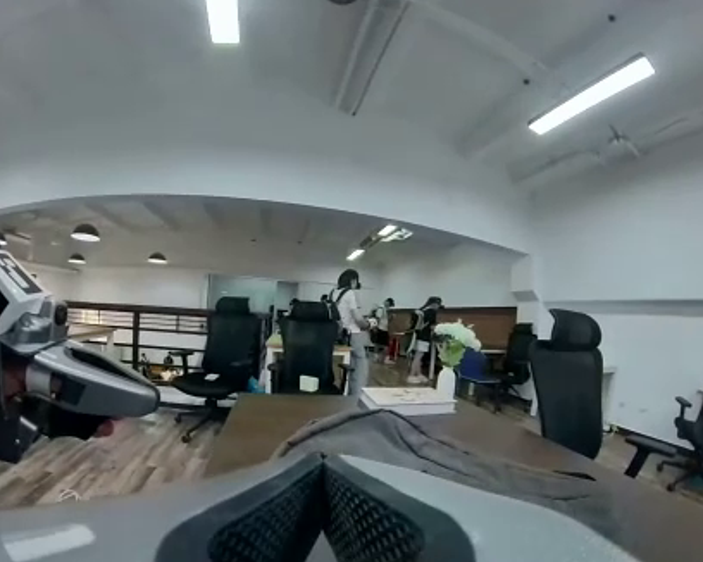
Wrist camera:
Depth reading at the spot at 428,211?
9.8 ft
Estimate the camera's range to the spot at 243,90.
8.3 ft
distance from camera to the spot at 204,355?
6.3 ft
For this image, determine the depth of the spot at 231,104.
8.1 ft
